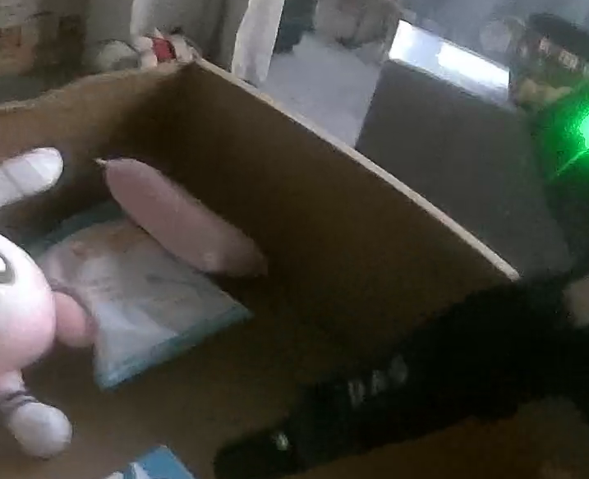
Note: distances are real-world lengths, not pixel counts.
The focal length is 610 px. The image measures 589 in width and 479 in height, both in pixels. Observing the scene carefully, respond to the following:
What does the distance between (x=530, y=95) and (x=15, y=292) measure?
1132mm

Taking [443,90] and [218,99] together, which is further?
[443,90]

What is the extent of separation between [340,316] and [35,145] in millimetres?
208

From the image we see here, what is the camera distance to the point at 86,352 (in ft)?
1.013

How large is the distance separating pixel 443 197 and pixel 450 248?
100.3cm

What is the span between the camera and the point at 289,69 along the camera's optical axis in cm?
200.3

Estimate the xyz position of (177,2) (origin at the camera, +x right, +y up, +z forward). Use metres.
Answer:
(-0.280, 0.654, 1.565)

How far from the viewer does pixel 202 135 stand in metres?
0.411

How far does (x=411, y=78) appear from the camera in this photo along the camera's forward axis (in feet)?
3.901

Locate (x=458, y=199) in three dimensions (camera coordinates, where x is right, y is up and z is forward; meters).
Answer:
(0.350, 0.095, 1.278)

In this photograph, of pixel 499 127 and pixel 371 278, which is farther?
pixel 499 127

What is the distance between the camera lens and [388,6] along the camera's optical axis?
2482 millimetres

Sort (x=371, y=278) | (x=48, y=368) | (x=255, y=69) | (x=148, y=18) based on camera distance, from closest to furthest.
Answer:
(x=48, y=368)
(x=371, y=278)
(x=148, y=18)
(x=255, y=69)

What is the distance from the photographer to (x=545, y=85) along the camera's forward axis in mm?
1136

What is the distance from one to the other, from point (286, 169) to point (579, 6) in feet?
6.842

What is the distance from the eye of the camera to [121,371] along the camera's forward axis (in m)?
0.286

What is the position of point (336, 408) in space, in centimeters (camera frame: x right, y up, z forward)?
(1.4, -5.1, 18.3)

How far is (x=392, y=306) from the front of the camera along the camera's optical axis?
13.76 inches

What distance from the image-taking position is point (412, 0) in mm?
2415

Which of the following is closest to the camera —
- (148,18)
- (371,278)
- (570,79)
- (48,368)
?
(48,368)

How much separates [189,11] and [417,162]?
777 millimetres

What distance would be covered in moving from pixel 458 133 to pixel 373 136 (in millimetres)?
182

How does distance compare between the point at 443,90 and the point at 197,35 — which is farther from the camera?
the point at 197,35
